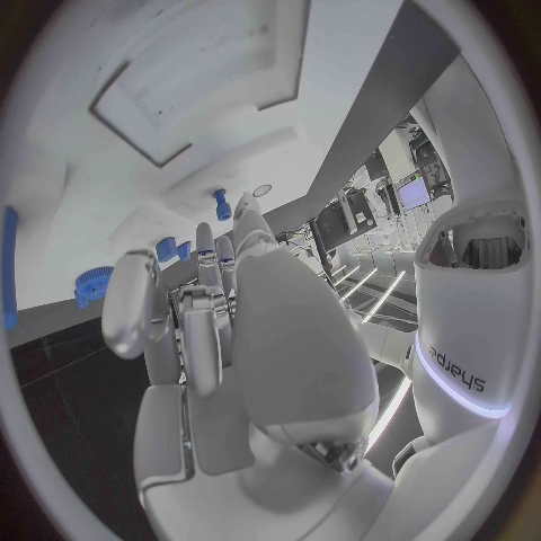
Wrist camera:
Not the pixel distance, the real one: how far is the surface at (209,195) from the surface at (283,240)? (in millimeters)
Best guess: 558 mm.
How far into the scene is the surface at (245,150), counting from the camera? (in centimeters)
9.2 cm, roughly.
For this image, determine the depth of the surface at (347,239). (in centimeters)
Maybe 119.9 cm.
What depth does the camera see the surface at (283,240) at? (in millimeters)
I'd estimate 664 mm.
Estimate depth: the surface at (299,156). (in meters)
Maybe 0.130 m.
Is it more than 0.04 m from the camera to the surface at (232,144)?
yes
